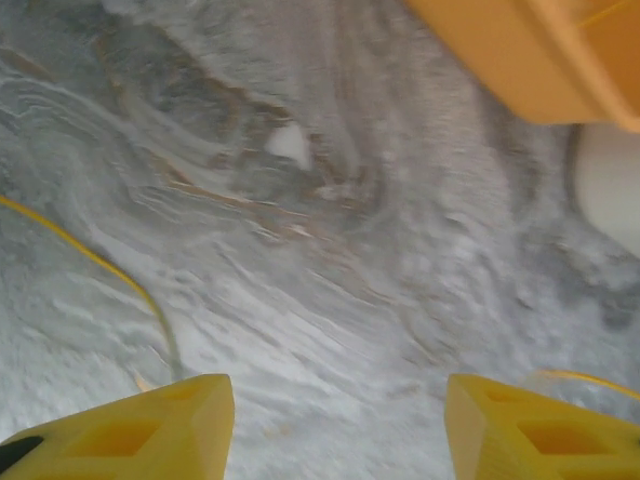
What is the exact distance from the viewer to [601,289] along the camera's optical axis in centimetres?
37.4

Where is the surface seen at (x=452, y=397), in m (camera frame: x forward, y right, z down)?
(0.088, 0.028, 0.033)

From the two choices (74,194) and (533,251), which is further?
(533,251)

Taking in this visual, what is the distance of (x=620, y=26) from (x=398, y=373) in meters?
0.262

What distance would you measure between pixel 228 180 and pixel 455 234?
0.144m

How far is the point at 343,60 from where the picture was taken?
19.4 centimetres

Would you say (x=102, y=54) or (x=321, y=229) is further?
(x=321, y=229)

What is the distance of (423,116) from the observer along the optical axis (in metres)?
0.227

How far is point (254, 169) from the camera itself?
6.85 inches

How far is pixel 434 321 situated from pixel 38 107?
210 mm

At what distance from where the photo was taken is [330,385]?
0.205m

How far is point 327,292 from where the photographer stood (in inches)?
7.87

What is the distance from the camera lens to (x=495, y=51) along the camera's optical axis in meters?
0.200

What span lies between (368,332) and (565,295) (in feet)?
0.695

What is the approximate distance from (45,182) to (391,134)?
151 mm

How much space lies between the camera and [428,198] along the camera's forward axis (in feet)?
0.768

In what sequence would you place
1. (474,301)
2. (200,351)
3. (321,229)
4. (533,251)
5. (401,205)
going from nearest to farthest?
(200,351) → (321,229) → (401,205) → (474,301) → (533,251)

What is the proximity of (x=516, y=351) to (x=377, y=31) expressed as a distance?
0.234 m

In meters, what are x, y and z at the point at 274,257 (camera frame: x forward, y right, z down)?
(0.182, -0.020, 0.008)

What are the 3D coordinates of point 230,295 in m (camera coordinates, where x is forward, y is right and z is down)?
(0.173, -0.036, 0.023)

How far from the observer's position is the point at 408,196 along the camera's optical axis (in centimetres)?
22.5

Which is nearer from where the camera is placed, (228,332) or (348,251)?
(228,332)

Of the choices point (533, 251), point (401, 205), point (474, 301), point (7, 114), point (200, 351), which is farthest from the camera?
point (533, 251)
